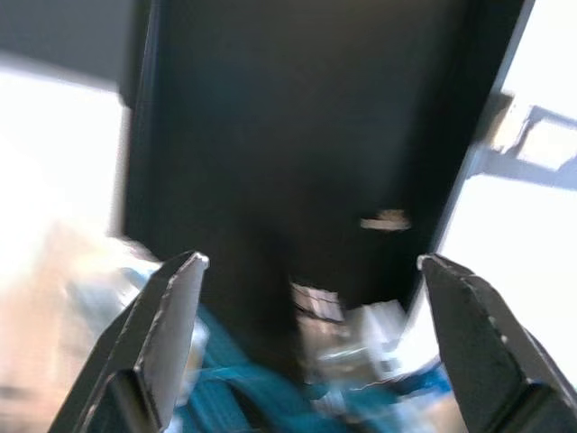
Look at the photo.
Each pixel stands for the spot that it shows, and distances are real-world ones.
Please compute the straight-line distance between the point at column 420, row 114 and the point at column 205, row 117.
19.7 inches.
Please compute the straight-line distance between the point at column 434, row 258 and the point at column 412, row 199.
30.8 inches.
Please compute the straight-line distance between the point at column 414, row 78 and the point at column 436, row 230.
13.7 inches.
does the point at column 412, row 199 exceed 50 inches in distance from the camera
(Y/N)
N.
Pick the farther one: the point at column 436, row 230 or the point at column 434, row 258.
The point at column 436, row 230.
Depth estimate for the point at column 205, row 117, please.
33.8 inches.
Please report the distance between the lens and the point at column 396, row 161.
33.7 inches.
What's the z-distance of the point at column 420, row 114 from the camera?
33.3 inches.
